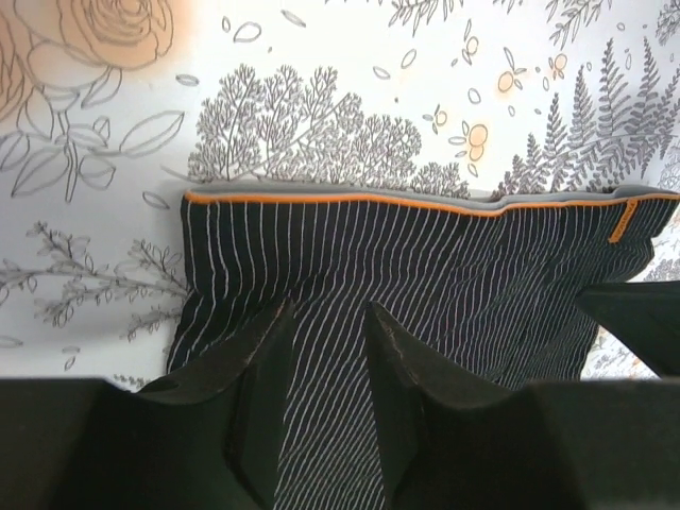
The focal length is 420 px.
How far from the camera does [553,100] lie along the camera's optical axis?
0.194 m

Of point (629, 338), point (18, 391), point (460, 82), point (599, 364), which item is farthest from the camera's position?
point (599, 364)

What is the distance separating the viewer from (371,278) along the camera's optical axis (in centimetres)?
18.4

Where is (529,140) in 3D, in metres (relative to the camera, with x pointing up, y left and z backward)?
(0.057, -0.095, -0.199)

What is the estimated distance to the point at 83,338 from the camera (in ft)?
0.449

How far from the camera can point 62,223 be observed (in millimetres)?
119

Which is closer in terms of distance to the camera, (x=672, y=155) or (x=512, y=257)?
(x=512, y=257)

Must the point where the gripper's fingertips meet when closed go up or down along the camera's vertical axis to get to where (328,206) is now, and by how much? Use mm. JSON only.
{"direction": "up", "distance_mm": 37}

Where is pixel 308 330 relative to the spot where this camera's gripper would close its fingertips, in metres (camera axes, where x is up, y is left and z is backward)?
(-0.013, 0.009, -0.032)

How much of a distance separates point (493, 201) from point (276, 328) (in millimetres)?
142

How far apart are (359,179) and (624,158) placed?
0.618 feet

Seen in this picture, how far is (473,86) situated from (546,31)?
42 mm

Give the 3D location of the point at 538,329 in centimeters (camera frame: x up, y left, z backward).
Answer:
(-4.5, -13.2, -26.5)

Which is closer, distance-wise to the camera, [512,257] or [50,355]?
[50,355]

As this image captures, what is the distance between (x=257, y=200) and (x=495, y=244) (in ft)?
0.431

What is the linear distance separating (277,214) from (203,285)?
3.6 cm

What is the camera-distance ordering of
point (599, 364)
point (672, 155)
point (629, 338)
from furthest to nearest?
point (599, 364) → point (672, 155) → point (629, 338)

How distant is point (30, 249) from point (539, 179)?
0.728ft

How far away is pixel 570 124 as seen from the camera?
209mm

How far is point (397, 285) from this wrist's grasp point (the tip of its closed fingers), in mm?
55

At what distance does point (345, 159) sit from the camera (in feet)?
0.508

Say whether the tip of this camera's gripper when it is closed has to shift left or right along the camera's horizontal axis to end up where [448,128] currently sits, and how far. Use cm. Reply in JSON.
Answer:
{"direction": "right", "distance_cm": 5.0}

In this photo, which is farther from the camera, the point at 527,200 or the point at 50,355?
the point at 527,200

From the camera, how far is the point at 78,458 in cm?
3.1

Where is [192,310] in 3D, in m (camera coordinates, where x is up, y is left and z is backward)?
(-0.019, 0.050, -0.151)

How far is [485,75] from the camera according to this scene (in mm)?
168

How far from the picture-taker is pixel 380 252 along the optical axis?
0.179 metres
